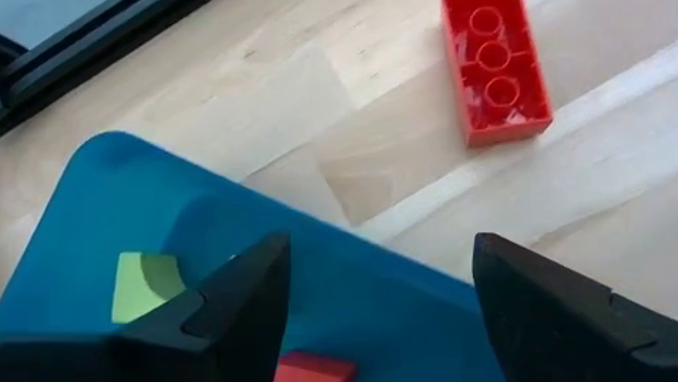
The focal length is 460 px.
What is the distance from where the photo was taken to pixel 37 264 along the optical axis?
16.2 cm

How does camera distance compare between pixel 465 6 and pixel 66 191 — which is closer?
pixel 66 191

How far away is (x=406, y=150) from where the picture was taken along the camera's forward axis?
210 millimetres

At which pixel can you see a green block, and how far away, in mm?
(147,287), 184 mm

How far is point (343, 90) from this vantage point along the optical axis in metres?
0.221

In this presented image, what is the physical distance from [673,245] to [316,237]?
143 millimetres

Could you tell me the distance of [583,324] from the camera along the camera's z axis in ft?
0.218

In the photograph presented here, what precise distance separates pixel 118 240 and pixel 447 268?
141 mm

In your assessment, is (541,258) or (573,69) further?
(573,69)

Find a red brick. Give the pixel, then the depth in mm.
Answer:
(494, 63), 194 mm

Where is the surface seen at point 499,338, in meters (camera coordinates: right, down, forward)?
(0.032, 0.029, 0.093)

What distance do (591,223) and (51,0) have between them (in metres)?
1.672

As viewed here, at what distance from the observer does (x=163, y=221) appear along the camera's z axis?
0.215 metres

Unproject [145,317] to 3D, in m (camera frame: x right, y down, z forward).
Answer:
(-0.028, 0.018, 0.066)

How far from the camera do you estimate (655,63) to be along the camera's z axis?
0.643 feet

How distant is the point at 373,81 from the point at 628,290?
0.451 feet

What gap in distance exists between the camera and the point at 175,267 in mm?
212

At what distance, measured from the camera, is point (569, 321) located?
7.0cm

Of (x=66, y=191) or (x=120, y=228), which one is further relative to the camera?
(x=120, y=228)

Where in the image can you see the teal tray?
(126, 211)
